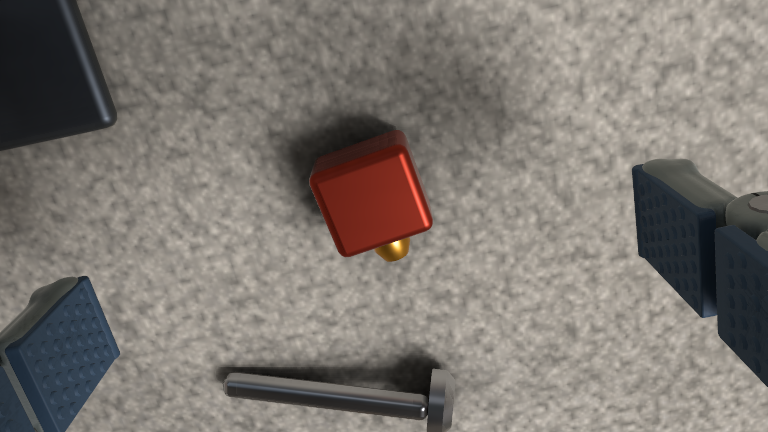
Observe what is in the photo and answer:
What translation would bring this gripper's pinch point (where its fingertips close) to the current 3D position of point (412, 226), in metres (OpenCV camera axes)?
(0.014, -0.009, 0.022)

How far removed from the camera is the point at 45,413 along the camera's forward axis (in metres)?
0.14

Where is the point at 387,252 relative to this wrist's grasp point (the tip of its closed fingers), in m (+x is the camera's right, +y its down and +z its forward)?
(0.007, -0.001, 0.031)

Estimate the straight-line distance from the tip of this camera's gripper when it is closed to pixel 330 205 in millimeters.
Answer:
27

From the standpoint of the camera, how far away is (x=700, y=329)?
23.1cm

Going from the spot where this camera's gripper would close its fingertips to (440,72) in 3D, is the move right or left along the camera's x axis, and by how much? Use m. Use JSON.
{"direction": "right", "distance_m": 0.022}

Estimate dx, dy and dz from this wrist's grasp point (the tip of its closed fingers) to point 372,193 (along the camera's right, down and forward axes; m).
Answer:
(0.002, -0.019, 0.019)

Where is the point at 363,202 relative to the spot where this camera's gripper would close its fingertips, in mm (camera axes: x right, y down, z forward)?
(0, -16, 20)

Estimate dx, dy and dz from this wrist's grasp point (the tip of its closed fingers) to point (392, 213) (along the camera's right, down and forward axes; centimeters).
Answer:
(0.8, -1.3, 2.1)

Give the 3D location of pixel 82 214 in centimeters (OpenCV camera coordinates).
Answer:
(-9.7, 0.0, 21.3)

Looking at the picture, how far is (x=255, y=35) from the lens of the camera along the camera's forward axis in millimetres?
194

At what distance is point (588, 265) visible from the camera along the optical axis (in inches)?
8.73

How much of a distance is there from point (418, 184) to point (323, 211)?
1.12 inches

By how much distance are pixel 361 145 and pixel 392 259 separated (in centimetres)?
3.6

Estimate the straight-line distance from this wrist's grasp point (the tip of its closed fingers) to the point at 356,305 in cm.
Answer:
6.0

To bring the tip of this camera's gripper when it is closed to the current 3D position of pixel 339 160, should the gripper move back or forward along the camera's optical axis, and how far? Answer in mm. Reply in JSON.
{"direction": "forward", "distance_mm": 22}

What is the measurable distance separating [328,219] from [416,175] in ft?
0.09

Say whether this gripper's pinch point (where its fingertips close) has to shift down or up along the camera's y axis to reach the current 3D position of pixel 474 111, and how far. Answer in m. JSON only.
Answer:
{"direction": "up", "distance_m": 0.044}

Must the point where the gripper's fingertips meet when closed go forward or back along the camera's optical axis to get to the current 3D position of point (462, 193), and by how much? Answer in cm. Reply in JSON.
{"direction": "forward", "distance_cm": 4.2}

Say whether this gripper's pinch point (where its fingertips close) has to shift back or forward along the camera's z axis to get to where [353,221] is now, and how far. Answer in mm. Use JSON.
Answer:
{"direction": "forward", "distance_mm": 22}
